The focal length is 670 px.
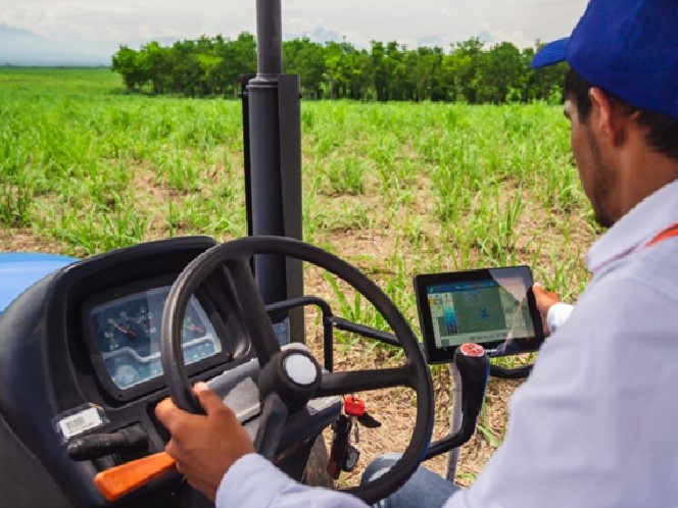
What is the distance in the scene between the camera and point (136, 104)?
20.6 metres

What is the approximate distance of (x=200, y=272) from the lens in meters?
1.20

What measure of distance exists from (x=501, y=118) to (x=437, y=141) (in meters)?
3.99

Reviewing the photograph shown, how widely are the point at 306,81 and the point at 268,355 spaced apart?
66316mm

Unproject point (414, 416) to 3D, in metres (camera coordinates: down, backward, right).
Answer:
(0.71, -2.95, 0.33)

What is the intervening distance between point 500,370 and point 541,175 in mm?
5488

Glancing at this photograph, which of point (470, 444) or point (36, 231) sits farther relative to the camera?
point (36, 231)

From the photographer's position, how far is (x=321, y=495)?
36.8 inches

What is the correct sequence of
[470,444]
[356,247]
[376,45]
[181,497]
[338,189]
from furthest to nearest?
[376,45], [338,189], [356,247], [470,444], [181,497]

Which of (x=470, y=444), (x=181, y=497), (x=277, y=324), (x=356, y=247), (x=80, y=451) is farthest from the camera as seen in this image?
(x=356, y=247)

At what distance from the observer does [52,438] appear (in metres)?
1.25

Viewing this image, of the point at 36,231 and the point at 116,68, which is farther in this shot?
the point at 116,68

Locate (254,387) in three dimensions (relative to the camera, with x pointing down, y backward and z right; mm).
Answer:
(279, -1434, -175)

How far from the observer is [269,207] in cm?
221

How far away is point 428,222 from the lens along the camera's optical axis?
5493 mm

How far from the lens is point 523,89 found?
211 ft

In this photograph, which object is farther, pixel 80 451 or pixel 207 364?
pixel 207 364

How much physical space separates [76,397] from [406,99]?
216 ft

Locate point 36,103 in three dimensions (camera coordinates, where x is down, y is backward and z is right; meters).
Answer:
(-4.55, -20.78, -9.10)

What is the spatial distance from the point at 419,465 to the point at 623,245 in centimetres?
65

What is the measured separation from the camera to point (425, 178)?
23.8ft

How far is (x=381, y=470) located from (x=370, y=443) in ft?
4.57

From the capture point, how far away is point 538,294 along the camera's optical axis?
1.64 metres
